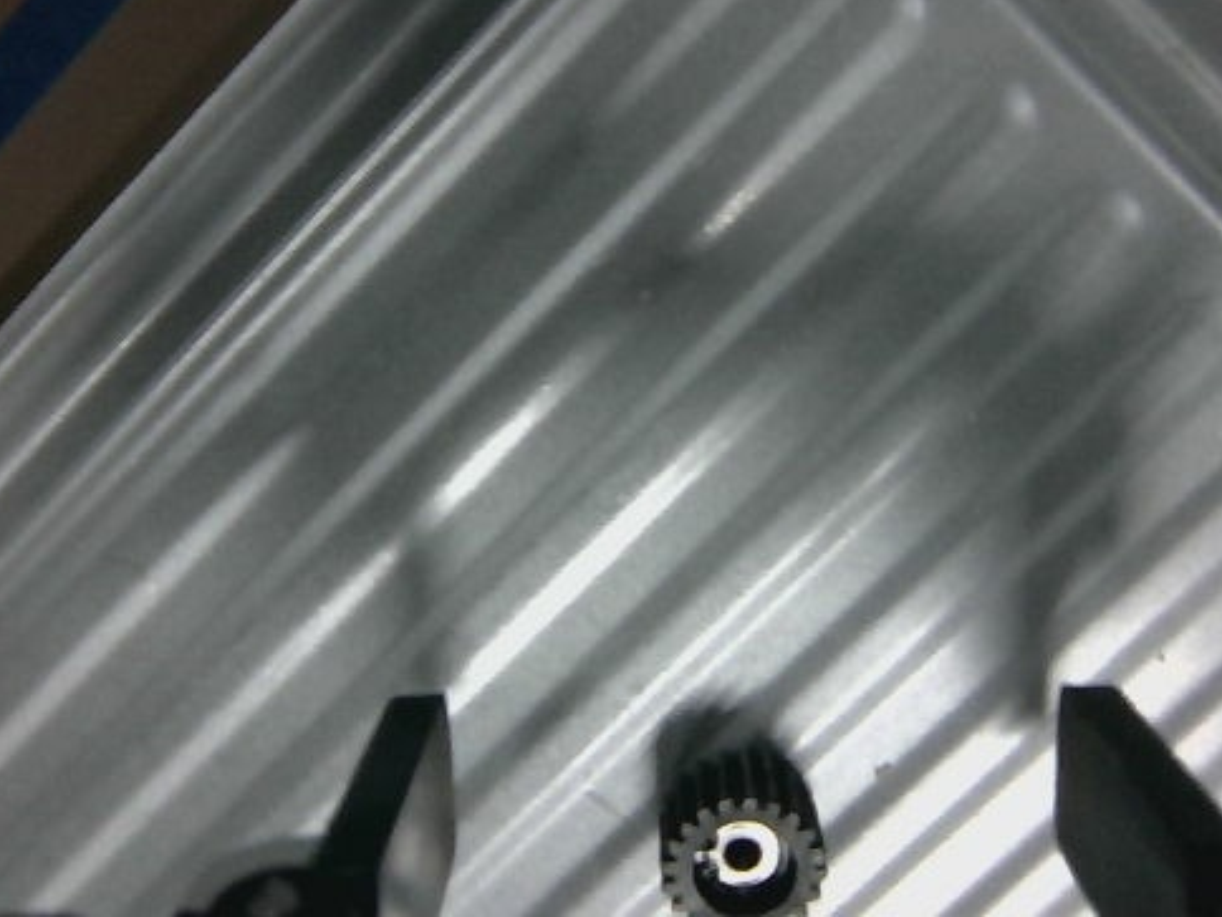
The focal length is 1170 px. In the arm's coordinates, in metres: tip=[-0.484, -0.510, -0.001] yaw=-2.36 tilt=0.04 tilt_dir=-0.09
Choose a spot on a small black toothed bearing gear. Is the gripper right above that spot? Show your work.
Small black toothed bearing gear: pixel (743, 842)
Where the gripper would land: (750, 741)
Offset right in the image: about -0.001 m
Offset up in the image: about -0.010 m
Image right, in the arm's axes = (cos(yaw), sin(yaw)) = (cos(-2.36), sin(-2.36)) = (-0.710, -0.704)
Image up, in the arm's axes = (-sin(yaw), cos(yaw)) = (0.704, -0.710)
Move = offset right * image right + offset up * image up = -0.001 * (-0.710, -0.704) + (-0.010) * (0.704, -0.710) = (-0.006, 0.008) m
New position = tip + move = (-0.484, -0.510) + (-0.006, 0.008) = (-0.490, -0.502) m
Distance to move = sqrt((-0.006)^2 + 0.008^2) = 0.010 m
Lined up (within 0.02 m)? 0.010 < 0.02, so yes
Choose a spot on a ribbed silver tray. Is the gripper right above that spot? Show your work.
Ribbed silver tray: pixel (794, 271)
Where the gripper would land: (750, 741)
Offset right in the image: about 0.006 m
Offset up in the image: about 0.064 m
Image right, in the arm's axes = (cos(yaw), sin(yaw)) = (cos(-2.36), sin(-2.36)) = (-0.710, -0.704)
Image up, in the arm's axes = (-sin(yaw), cos(yaw)) = (0.704, -0.710)
Move = offset right * image right + offset up * image up = 0.006 * (-0.710, -0.704) + 0.064 * (0.704, -0.710) = (0.041, -0.050) m
New position = tip + move = (-0.484, -0.510) + (0.041, -0.050) = (-0.443, -0.560) m
Distance to move = sqrt(0.041^2 + (-0.050)^2) = 0.065 m
Lined up (within 0.02 m)? 0.065 >= 0.02, so no
